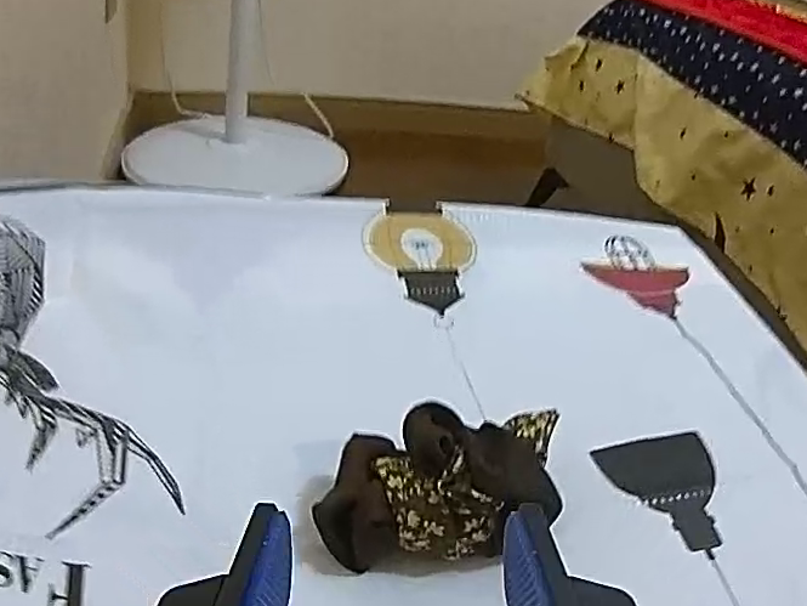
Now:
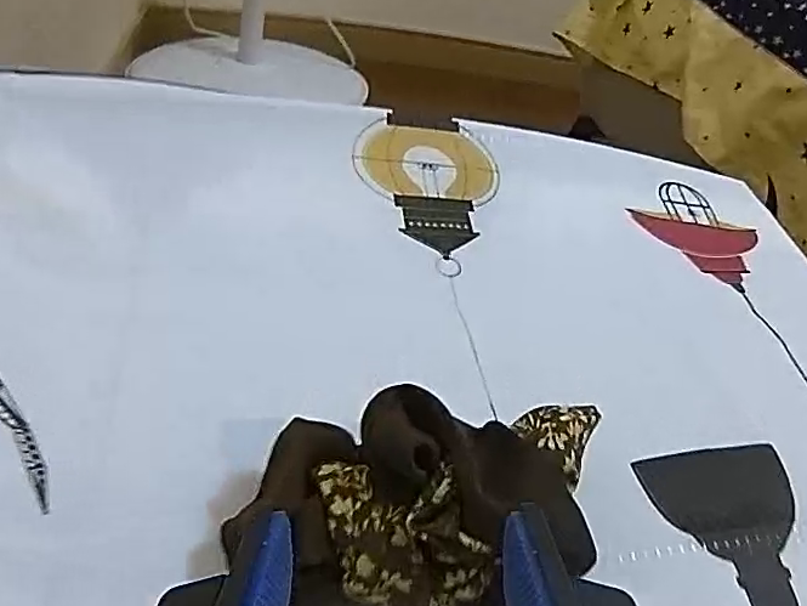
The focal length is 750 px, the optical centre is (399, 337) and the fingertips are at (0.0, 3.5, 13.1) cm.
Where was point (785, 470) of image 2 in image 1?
[708, 448]
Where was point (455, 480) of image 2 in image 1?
[466, 457]
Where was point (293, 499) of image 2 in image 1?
[357, 485]
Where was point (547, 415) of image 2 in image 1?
[523, 419]
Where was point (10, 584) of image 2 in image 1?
[169, 564]
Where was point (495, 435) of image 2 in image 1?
[489, 430]
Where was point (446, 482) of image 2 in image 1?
[461, 458]
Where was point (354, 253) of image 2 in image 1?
[370, 314]
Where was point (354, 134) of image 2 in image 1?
[361, 224]
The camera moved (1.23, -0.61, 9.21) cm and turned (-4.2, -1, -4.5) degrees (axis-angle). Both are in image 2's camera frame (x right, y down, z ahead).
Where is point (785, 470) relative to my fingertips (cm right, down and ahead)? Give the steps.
In image 1: (708, 448)
Lens distortion: too large to triangulate
Depth by eye ≈ 22.9 cm
Right of the camera ≈ 13.2 cm
Down from the camera ≈ 4.6 cm
From the fingertips = (right, down, depth) − fingertips = (13.2, 4.6, 22.9) − (0.0, 3.5, 13.1) = (13.2, 1.1, 9.8) cm
Between the fingers? no
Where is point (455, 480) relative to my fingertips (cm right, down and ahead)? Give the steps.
In image 1: (466, 457)
Lens distortion: small
With the camera's turn undone = (466, 457) rotated by (4.2, 1, 4.5) degrees = (471, 407)
Disparity in y = 407 − 480 = -73 px
Pixels from centre = 407 − 337 = 70 px
Depth = (focal length × move down − pixels from centre × move ahead) / disparity = (750 × (-0.61) − 70 × 9.21) / (-73) = (-457.5 − 644.7) / (-73) = -1102.2 / (-73) = 15.1 cm
Right of the camera = (x − centre x) × depth / focal length = (455 − 399) × 15.1 / 750 = 1.1 cm
Down from the camera = (y − centre y) × depth / focal length = (480 − 337) × 15.1 / 750 = 2.9 cm
From the fingertips = (right, down, depth) − fingertips = (1.1, 2.9, 15.1) − (0.0, 3.5, 13.1) = (1.1, -0.6, 2.0) cm
Between the fingers? no
